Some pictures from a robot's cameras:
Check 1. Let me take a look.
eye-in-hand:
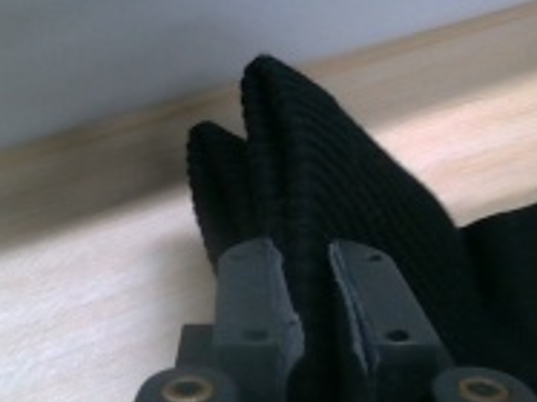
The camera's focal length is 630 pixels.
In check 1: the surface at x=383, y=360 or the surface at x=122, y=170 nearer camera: The surface at x=383, y=360
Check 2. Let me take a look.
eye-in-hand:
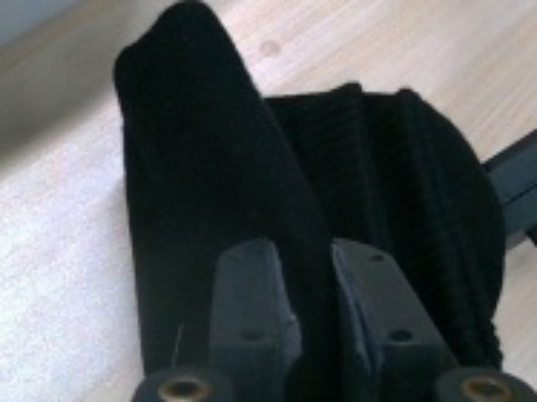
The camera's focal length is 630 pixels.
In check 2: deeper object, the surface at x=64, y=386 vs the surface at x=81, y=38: The surface at x=81, y=38
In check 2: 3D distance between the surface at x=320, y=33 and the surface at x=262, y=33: 19 millimetres
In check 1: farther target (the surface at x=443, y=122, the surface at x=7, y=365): The surface at x=443, y=122
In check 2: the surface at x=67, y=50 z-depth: 180 millimetres
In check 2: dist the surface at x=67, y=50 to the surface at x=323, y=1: 84 millimetres
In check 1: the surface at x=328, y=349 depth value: 96 millimetres
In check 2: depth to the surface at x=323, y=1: 210 millimetres
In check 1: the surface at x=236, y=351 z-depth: 75 millimetres
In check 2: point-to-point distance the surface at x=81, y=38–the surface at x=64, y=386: 99 millimetres
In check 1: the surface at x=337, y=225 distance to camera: 120 millimetres
